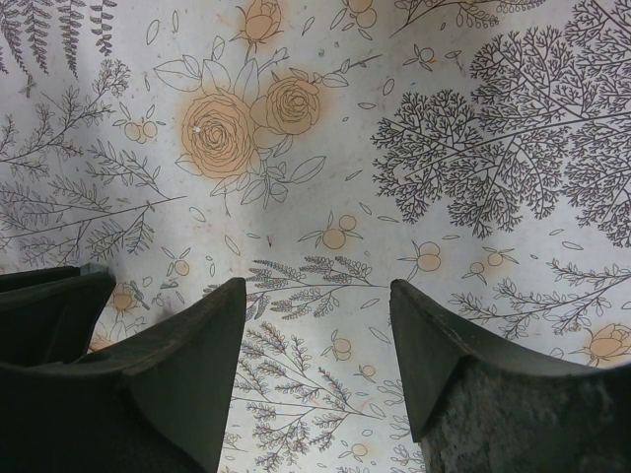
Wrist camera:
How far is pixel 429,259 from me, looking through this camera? 18.7 cm
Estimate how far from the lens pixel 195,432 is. 9.2 cm
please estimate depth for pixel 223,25 17.7 cm
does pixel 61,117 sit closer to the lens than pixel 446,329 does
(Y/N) N
